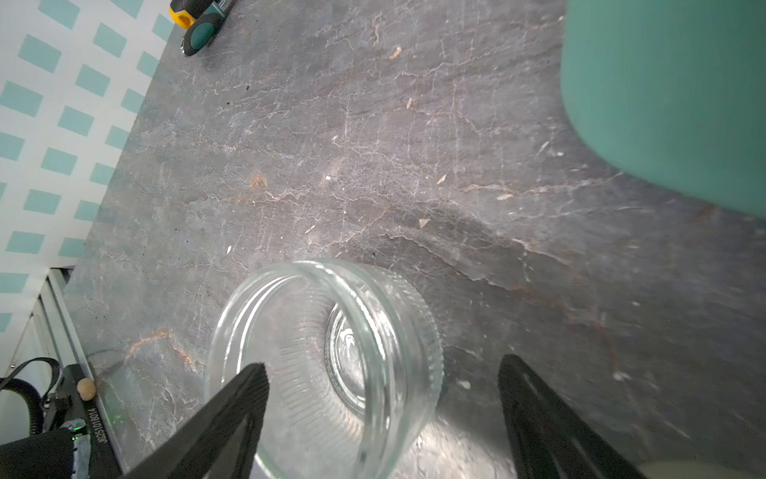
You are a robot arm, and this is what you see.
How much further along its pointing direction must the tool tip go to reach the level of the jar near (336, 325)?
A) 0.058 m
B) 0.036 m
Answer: A)
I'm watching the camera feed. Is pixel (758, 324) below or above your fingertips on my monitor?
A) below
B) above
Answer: B)
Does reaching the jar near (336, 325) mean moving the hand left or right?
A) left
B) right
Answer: A)
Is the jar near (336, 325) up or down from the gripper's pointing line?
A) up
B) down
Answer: B)
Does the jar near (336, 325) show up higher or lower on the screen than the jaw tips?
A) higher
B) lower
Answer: A)
